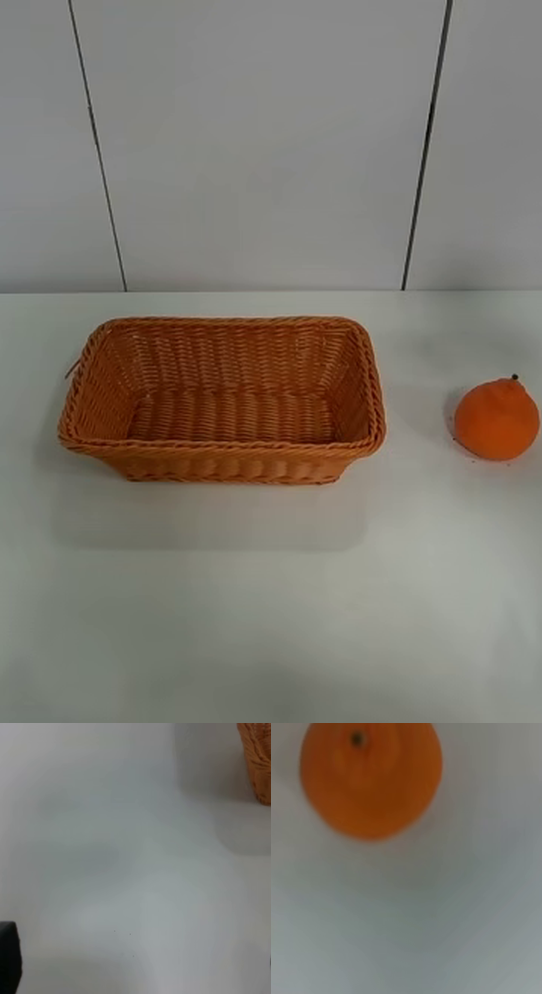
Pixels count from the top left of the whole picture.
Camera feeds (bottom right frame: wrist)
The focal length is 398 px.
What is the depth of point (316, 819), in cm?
30.0
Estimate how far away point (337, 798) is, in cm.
29.4
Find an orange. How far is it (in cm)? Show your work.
Position in the image: (369, 774)
Endpoints: (301, 778), (440, 778)
Apparent size = 440 - 301 = 139 px
True size ~ 10.3 cm
Distance = focal length * true size / apparent size = 398 * 10.3 / 139 = 29.5 cm
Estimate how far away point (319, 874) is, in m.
0.301
